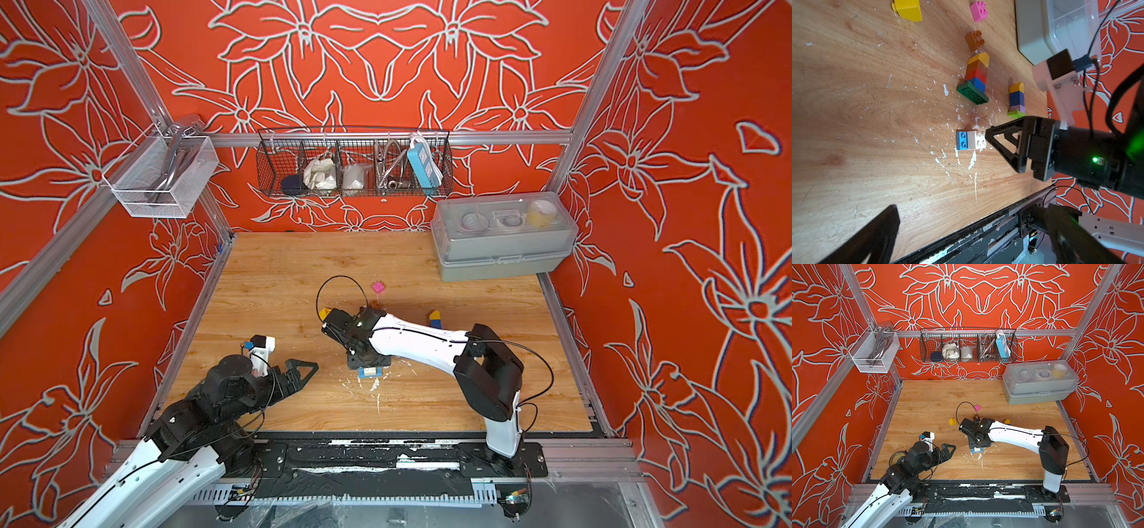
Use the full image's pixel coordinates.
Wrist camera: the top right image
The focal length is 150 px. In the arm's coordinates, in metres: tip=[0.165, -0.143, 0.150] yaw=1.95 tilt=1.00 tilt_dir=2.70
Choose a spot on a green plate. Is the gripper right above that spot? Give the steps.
Green plate: pixel (972, 93)
Spot straight below the gripper: (889, 181)
Offset right in the image ≈ 0.131 m
Offset up in the image ≈ 0.138 m
Image right, in the arm's axes = (cos(yaw), sin(yaw)) = (cos(1.95), sin(1.95)) = (-0.370, 0.929)
Image up, in the arm's axes = (-sin(yaw), cos(yaw)) = (-0.929, -0.370)
Move = offset right × image right + offset up × image up = 0.131 × (-0.370, 0.929) + 0.138 × (-0.929, -0.370) = (-0.177, 0.071) m
New position = tip + move = (0.165, -0.143) + (-0.177, 0.071) = (-0.012, -0.072) m
Length of the move = √((-0.177)² + 0.071²) = 0.191 m
Lined up (within 0.02 m)? 0.191 ≥ 0.02, so no
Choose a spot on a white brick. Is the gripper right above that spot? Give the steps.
White brick: pixel (975, 140)
Spot straight below the gripper: (889, 181)
Offset right in the image ≈ 0.154 m
Offset up in the image ≈ 0.055 m
Image right, in the arm's axes = (cos(yaw), sin(yaw)) = (cos(1.95), sin(1.95)) = (-0.370, 0.929)
Image up, in the arm's axes = (-sin(yaw), cos(yaw)) = (-0.929, -0.370)
Move = offset right × image right + offset up × image up = 0.154 × (-0.370, 0.929) + 0.055 × (-0.929, -0.370) = (-0.108, 0.123) m
New position = tip + move = (0.165, -0.143) + (-0.108, 0.123) = (0.057, -0.020) m
Length of the move = √((-0.108)² + 0.123²) = 0.164 m
Lined up (within 0.02 m)? 0.164 ≥ 0.02, so no
